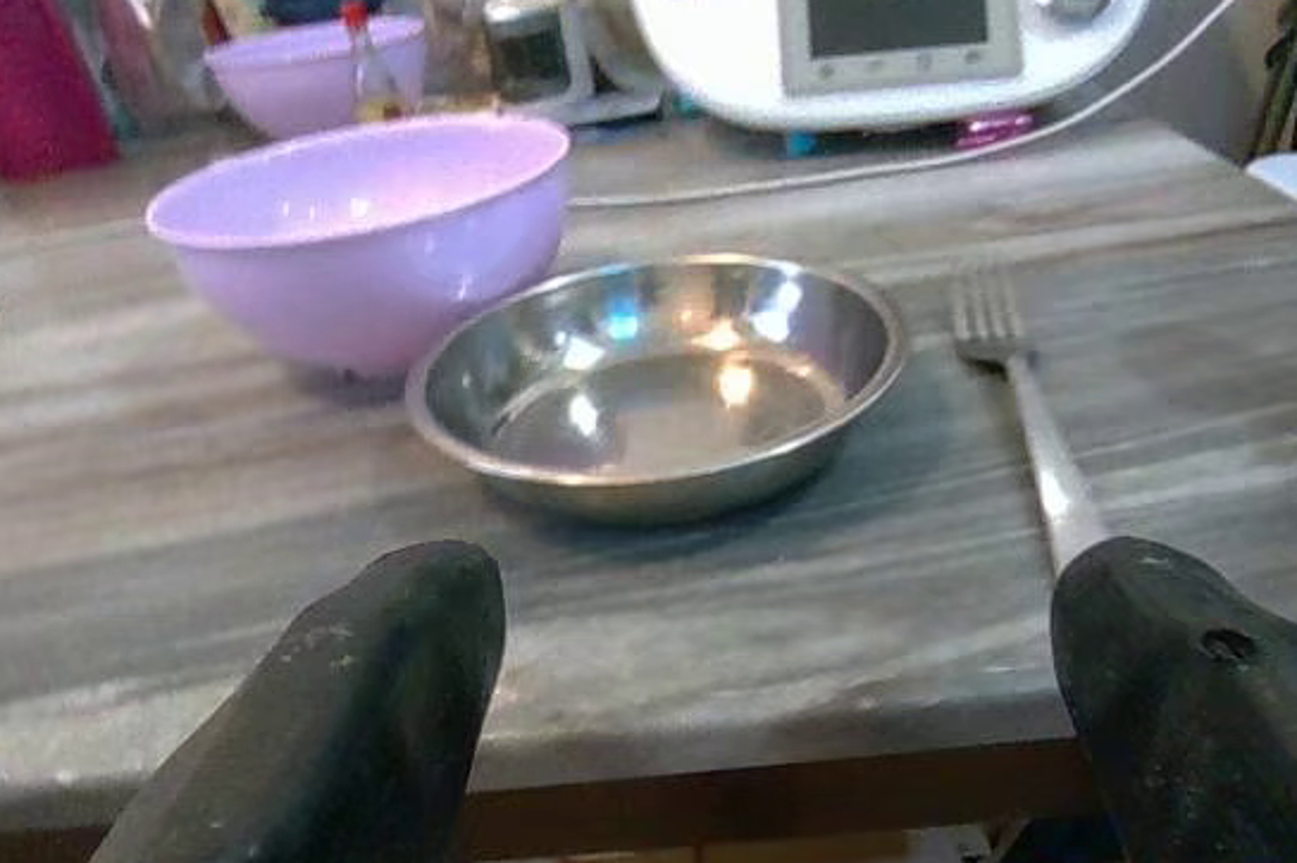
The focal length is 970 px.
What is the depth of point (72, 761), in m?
0.198
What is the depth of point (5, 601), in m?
0.246
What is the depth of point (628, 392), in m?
0.292
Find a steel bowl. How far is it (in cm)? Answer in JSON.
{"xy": [654, 380], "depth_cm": 29.6}
